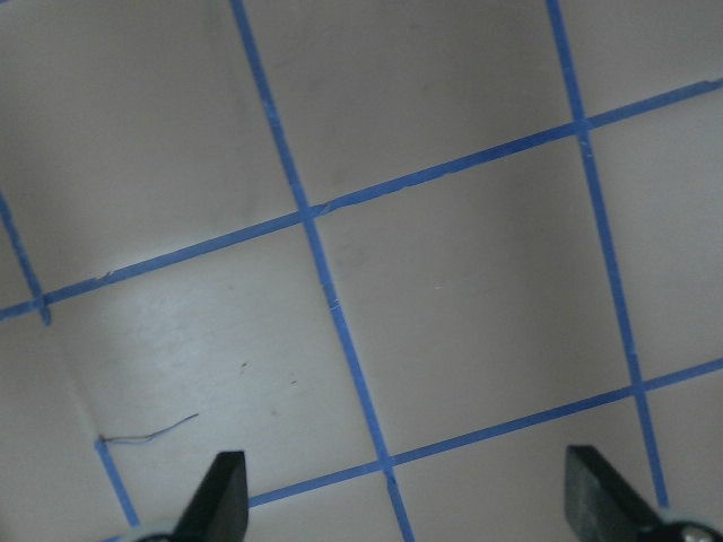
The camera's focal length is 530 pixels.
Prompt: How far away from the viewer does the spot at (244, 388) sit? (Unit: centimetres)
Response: 47.6 cm

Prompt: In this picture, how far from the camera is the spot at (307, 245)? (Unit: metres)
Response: 0.452 m

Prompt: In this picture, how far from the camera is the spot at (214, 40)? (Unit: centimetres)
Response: 42.1 cm

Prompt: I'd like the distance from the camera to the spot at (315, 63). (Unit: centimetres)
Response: 42.4 cm

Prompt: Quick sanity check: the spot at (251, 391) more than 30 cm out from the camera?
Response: yes

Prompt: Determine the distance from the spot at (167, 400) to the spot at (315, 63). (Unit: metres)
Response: 0.322 m

